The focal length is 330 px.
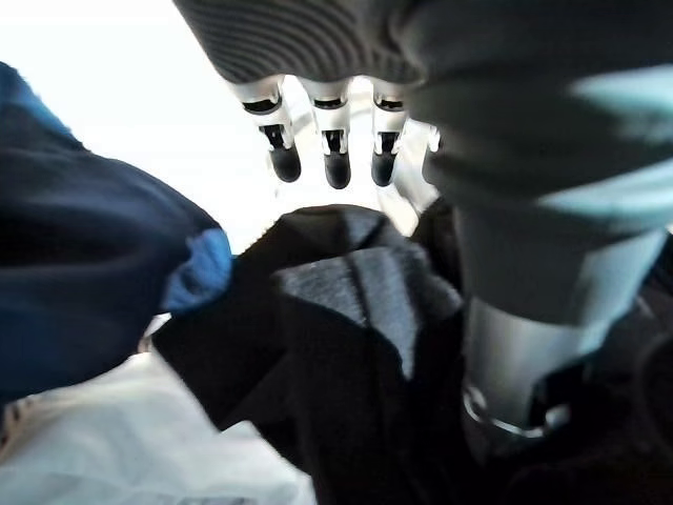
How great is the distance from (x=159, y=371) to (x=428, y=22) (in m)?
0.200

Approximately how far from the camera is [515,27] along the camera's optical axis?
0.042 m

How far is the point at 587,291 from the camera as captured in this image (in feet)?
0.210

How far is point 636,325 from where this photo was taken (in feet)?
0.276

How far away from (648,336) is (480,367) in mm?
42

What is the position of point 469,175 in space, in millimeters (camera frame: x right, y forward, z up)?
(23, 60, 18)

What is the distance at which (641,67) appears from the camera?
0.134ft

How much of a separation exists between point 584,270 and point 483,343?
2.9 centimetres

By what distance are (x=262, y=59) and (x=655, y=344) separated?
0.382 ft

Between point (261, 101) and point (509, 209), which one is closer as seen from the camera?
point (509, 209)

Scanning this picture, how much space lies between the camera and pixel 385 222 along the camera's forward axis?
0.135 meters

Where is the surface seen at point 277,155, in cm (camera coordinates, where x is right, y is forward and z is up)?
(-2.9, 14.2, 5.0)

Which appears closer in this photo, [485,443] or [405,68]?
[405,68]

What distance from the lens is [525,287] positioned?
6.8 centimetres

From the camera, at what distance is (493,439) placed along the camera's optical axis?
9.0 cm

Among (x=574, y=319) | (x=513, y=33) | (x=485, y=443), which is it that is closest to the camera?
(x=513, y=33)

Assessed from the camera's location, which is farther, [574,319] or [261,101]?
[261,101]

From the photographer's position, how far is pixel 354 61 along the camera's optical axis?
0.227 feet

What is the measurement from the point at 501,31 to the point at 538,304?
5.0 centimetres

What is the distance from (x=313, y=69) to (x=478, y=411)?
0.097 metres

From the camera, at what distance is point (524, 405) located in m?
0.085

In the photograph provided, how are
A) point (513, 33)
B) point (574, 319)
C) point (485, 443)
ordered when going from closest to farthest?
point (513, 33) → point (574, 319) → point (485, 443)

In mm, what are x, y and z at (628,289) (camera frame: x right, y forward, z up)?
(55, 64, -4)
